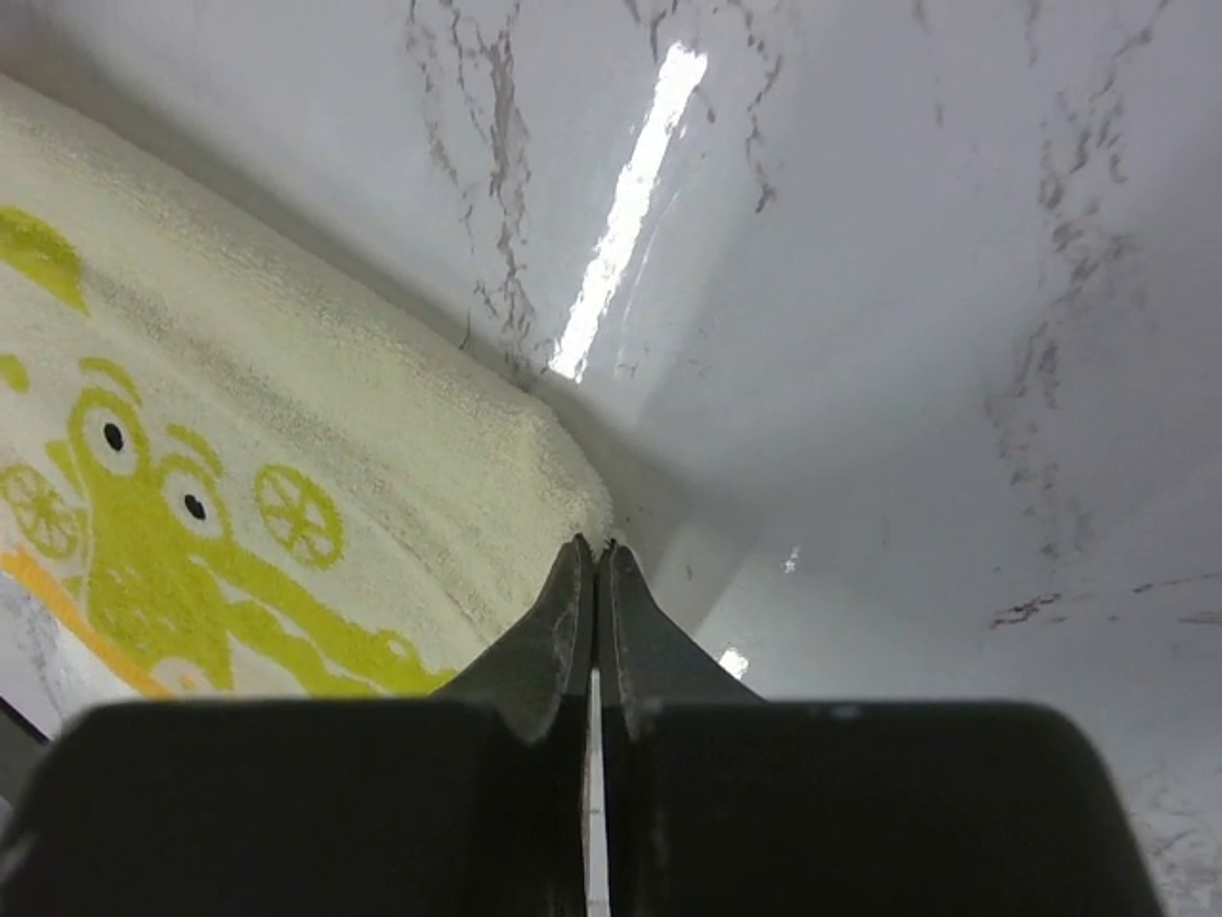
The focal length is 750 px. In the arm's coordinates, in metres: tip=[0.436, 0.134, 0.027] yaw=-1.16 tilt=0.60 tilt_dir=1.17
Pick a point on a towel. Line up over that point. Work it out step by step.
Towel: pixel (287, 440)
Going straight down, the gripper lands at: (632, 524)
Error right in the picture ≈ -0.096 m
Error up in the picture ≈ 0.005 m
Picture right, in the arm's axes = (cos(yaw), sin(yaw)) = (cos(-1.16), sin(-1.16)) = (0.399, -0.917)
Picture up, in the arm's axes = (-sin(yaw), cos(yaw)) = (0.917, 0.399)
Move = error right × picture right + error up × picture up = -0.096 × (0.399, -0.917) + 0.005 × (0.917, 0.399) = (-0.034, 0.090) m
Goal = tip + move = (0.436, 0.134) + (-0.034, 0.090) = (0.402, 0.224) m
Distance to move = √((-0.034)² + 0.090²) = 0.096 m
Already lined up (within 0.02 m)? 0.096 ≥ 0.02, so no
